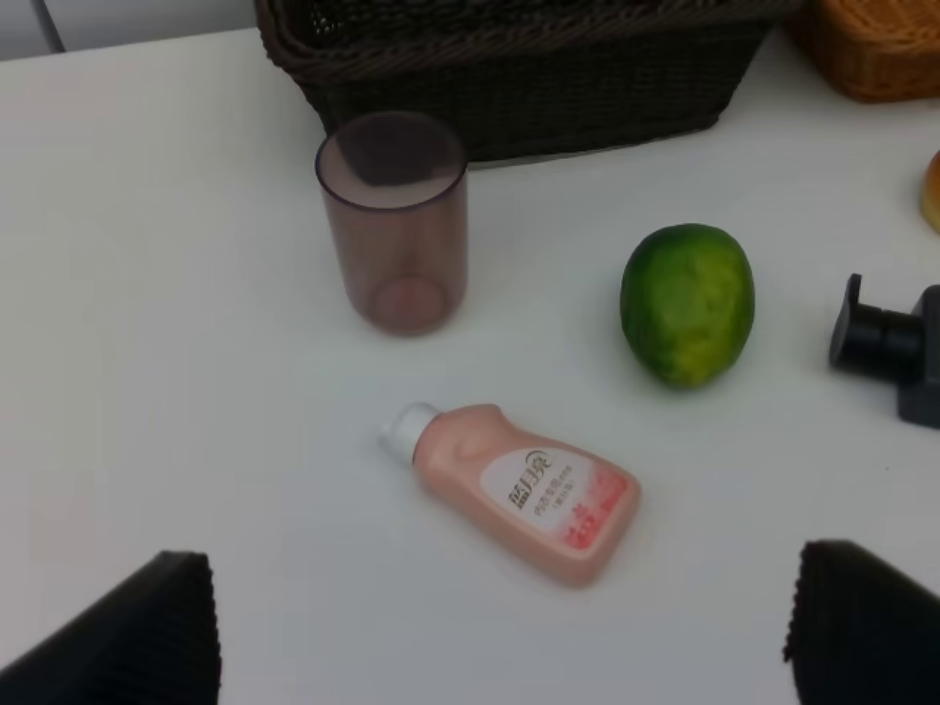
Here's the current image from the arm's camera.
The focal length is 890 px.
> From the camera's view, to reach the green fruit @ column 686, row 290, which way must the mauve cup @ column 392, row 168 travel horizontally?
right
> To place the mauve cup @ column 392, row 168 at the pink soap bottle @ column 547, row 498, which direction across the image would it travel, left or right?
right
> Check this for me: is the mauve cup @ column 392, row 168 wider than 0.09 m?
no
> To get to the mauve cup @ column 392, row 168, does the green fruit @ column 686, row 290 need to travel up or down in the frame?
up
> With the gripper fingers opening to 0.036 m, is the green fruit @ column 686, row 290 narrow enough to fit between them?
no
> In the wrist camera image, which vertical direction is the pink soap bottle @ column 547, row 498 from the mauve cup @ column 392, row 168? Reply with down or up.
down
